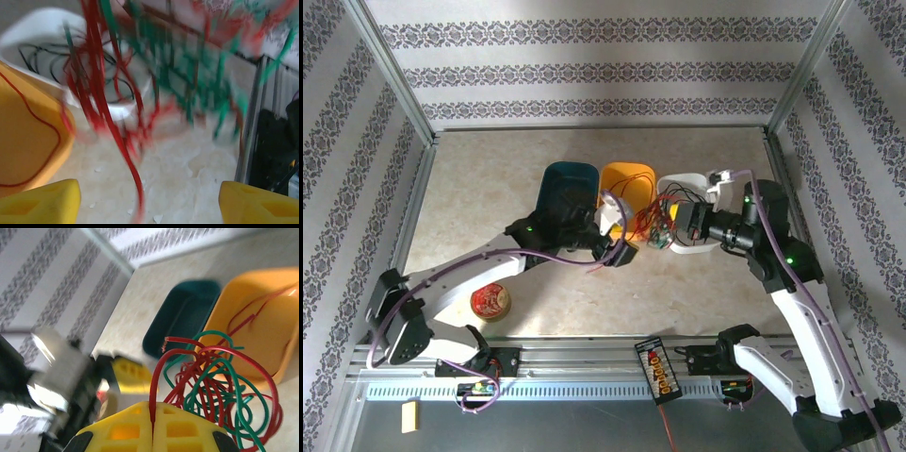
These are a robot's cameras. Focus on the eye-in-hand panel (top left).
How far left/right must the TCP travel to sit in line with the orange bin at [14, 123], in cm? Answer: Left 21.2 cm
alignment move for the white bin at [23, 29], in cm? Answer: Left 21.9 cm, then up 6.6 cm
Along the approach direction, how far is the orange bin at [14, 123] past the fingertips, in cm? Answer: Roughly 19.6 cm
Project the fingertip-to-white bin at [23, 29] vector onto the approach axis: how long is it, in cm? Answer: Roughly 29.7 cm
